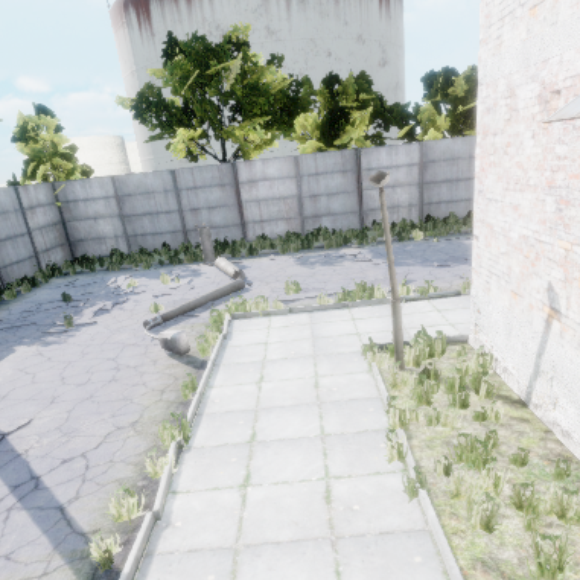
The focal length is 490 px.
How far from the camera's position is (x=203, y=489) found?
575 cm

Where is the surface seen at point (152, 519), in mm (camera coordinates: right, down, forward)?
(-1537, 2597, 5184)

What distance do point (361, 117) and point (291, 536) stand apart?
29.1 m

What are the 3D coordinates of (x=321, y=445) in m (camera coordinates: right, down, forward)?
(0.44, 2.15, 6.41)

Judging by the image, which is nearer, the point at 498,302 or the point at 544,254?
the point at 544,254

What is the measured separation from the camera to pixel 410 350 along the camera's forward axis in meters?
8.59

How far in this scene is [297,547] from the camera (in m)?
4.63

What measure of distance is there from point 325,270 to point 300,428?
10.4 m

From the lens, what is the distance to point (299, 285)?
14331 mm

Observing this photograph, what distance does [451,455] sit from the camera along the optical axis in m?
5.63

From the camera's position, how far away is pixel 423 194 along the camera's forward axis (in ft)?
79.8

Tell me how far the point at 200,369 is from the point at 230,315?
3.33m

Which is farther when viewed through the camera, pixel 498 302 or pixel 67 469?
pixel 498 302

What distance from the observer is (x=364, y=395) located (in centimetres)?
771

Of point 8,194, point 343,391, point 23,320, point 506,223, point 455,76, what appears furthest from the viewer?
point 455,76

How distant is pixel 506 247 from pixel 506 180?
3.11 ft

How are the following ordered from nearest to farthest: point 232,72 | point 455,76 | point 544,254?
point 544,254 < point 232,72 < point 455,76

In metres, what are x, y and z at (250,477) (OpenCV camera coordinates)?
(-0.50, 2.39, 5.89)

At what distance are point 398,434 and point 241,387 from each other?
3175 mm

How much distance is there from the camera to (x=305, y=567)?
4370 millimetres

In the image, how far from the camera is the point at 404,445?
5.95 m

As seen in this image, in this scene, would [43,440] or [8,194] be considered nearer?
[43,440]

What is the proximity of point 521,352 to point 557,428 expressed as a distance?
4.31ft
